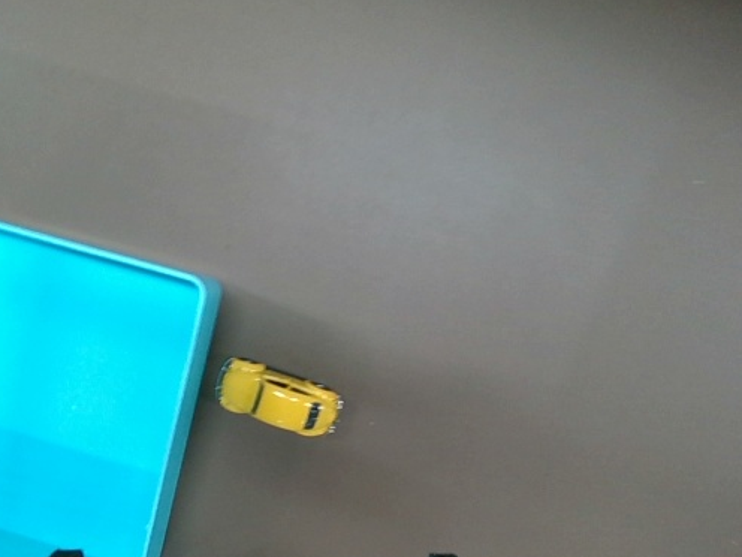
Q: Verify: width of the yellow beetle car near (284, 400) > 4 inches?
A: no
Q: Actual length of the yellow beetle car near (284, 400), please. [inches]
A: 4.4 inches
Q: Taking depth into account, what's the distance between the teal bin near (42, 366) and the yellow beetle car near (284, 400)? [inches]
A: 9.4 inches
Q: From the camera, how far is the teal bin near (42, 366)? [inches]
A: 21.6 inches
